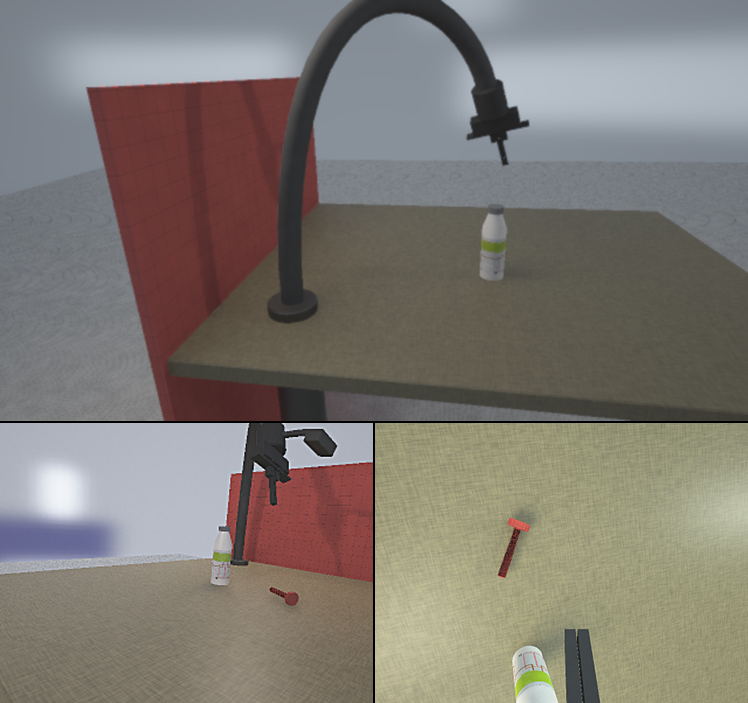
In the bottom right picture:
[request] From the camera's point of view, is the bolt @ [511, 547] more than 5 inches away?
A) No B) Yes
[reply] B
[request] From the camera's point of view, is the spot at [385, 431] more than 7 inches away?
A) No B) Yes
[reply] B
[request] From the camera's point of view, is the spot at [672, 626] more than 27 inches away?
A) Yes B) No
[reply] B
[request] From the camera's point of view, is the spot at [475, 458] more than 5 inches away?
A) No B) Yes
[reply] B
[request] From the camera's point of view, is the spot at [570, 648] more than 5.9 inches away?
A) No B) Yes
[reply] A
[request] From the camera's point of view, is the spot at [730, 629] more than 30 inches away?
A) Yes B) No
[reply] B
